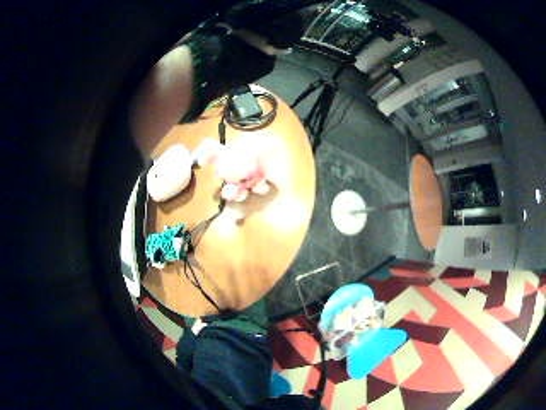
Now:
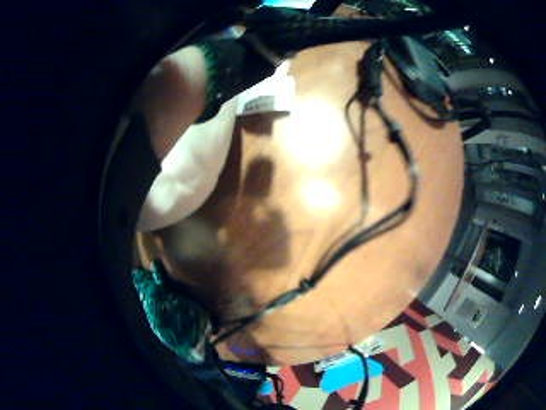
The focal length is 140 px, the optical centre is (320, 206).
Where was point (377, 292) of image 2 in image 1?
[281, 222]
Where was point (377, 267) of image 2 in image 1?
[270, 202]
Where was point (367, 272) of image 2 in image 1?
[263, 206]
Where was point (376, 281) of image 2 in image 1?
[274, 212]
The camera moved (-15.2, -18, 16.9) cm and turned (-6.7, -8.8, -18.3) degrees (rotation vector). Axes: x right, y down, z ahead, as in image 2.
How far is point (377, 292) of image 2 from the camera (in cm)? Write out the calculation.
In image 1: (281, 222)
Lens distortion: too large to triangulate
Depth by eye: about 20.7 cm
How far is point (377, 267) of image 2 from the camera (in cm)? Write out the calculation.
In image 1: (270, 202)
Lens distortion: too large to triangulate
Depth by eye: about 19.6 cm
